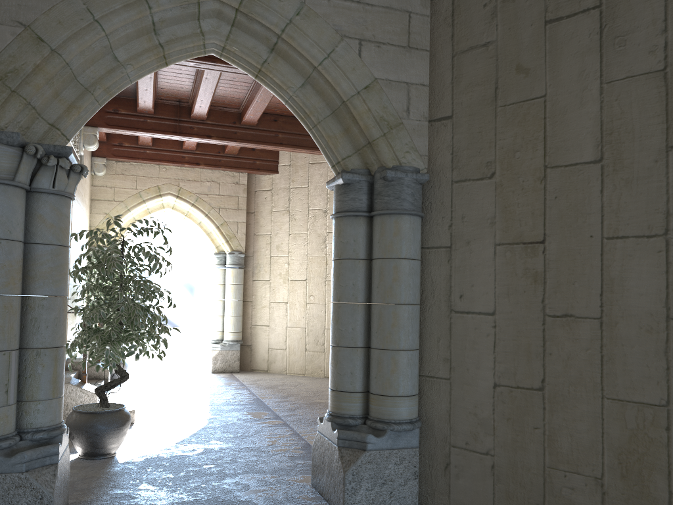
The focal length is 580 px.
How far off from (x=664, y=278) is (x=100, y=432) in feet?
10.8

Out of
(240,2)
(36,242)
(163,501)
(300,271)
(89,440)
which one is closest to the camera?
(36,242)

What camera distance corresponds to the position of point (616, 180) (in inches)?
97.2

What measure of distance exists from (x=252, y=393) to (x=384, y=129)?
14.3ft

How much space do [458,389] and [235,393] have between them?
4.11 m

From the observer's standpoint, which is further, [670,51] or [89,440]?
[89,440]

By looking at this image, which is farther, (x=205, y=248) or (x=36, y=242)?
(x=205, y=248)

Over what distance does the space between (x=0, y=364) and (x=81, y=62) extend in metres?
1.36

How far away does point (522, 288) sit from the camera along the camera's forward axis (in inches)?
108

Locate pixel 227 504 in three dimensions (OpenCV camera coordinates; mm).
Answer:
(-568, 1163, 3019)

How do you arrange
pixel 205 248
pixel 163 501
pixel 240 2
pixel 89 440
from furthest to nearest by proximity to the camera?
pixel 205 248 → pixel 89 440 → pixel 163 501 → pixel 240 2

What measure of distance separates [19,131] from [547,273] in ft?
7.97

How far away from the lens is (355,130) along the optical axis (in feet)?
9.88

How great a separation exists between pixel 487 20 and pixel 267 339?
632 cm

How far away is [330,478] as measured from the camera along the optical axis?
3028 millimetres

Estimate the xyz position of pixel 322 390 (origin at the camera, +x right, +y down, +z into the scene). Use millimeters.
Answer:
(-170, 1327, 6986)

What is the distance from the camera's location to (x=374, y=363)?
3.00 m

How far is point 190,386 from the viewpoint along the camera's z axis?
7004 millimetres

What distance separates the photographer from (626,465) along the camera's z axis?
7.85 feet

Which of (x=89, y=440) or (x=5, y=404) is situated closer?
(x=5, y=404)

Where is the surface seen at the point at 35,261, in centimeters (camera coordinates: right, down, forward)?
(-133, -8, 258)

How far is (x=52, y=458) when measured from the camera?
99.3 inches

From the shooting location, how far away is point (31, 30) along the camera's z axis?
2483 mm
